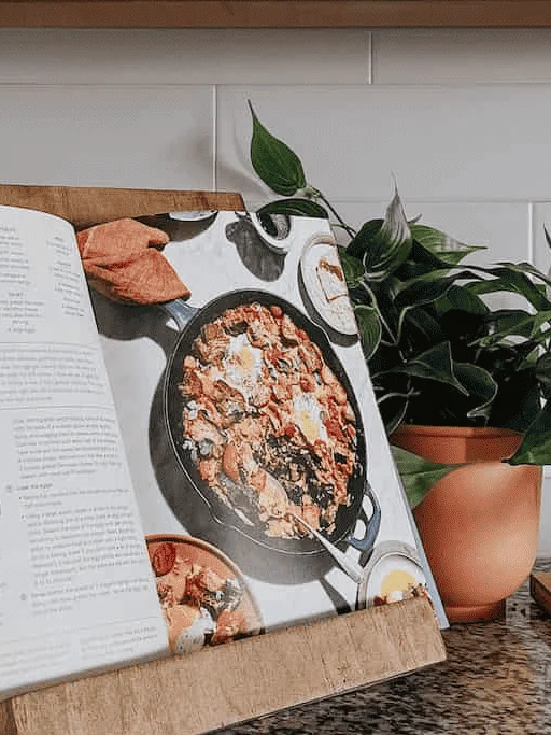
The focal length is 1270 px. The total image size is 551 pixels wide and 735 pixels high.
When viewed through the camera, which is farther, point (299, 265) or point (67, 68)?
point (67, 68)

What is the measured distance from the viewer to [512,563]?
3.44ft

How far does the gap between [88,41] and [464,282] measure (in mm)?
440

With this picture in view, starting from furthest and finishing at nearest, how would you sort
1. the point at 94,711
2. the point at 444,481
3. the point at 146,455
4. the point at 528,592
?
the point at 528,592, the point at 444,481, the point at 146,455, the point at 94,711

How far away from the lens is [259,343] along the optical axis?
879mm

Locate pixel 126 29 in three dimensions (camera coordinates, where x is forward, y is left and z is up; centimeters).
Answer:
(124, 15, 33)

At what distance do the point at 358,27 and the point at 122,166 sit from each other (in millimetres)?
271

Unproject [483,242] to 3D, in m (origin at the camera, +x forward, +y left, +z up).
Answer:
(1.29, -0.21, 0.13)

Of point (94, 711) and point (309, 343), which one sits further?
point (309, 343)

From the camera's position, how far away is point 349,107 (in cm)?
127

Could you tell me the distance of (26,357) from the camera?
2.47 feet

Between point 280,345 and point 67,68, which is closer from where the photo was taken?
point 280,345

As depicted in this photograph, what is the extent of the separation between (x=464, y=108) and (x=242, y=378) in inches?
21.2

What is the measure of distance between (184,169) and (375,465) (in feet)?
1.54

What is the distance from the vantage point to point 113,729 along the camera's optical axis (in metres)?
0.68

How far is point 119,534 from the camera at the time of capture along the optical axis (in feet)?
2.49

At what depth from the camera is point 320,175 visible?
1272 millimetres

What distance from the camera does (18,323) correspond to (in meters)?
0.76

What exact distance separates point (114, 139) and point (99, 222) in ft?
1.34

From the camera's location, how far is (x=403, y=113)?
1.27 metres

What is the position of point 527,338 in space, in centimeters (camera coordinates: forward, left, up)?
(120, -23, 3)

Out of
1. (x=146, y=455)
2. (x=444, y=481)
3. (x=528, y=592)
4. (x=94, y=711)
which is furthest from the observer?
(x=528, y=592)

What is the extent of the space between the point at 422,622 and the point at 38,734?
29 centimetres
